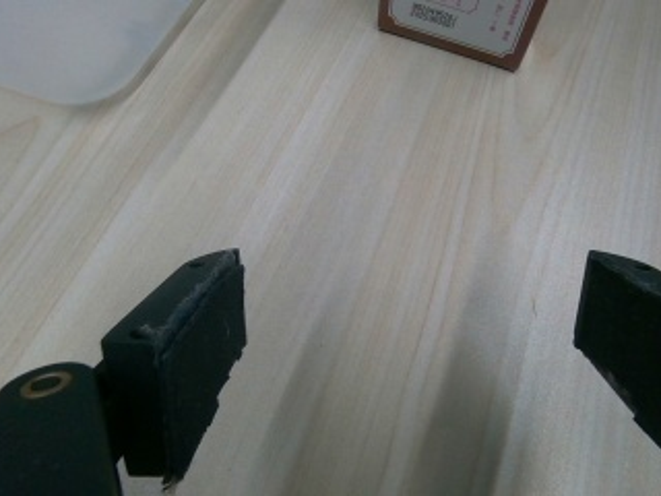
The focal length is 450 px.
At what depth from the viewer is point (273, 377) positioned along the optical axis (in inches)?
5.09

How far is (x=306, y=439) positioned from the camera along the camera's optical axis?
0.122 m

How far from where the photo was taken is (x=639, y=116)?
6.26 inches

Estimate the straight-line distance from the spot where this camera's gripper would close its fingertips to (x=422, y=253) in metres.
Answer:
0.032

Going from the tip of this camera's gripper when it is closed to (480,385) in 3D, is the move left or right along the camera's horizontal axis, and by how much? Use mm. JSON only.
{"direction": "right", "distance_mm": 23}

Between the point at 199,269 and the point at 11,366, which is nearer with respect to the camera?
the point at 199,269

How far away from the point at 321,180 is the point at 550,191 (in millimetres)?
79

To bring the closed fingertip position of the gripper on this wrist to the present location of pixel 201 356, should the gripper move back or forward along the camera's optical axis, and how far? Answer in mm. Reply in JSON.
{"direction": "back", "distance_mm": 34}

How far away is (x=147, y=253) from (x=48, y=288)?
30 millimetres

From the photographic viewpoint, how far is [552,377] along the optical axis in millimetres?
124

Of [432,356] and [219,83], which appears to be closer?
[432,356]

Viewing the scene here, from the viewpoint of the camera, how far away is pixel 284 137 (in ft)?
0.532

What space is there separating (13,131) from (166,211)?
0.067 meters

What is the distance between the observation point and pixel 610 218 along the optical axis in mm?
143

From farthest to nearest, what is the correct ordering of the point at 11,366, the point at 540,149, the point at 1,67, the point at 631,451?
the point at 1,67, the point at 540,149, the point at 11,366, the point at 631,451

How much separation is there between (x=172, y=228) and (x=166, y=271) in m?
0.015

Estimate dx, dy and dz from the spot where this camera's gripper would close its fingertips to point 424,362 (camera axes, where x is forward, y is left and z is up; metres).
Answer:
(0.016, -0.007, -0.026)

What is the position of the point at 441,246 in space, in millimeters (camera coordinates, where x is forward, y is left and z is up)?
(142, -36, 0)

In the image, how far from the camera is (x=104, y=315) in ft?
0.457

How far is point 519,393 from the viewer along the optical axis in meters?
0.123

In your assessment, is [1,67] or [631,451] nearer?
[631,451]

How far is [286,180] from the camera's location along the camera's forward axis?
0.155m

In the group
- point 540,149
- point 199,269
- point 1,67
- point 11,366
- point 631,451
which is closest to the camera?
point 199,269

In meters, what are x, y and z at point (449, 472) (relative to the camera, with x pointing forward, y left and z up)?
(0.116, -0.032, -0.060)

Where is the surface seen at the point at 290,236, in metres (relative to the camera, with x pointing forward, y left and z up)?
(0.147, 0.013, 0.004)

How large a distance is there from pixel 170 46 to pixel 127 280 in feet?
0.319
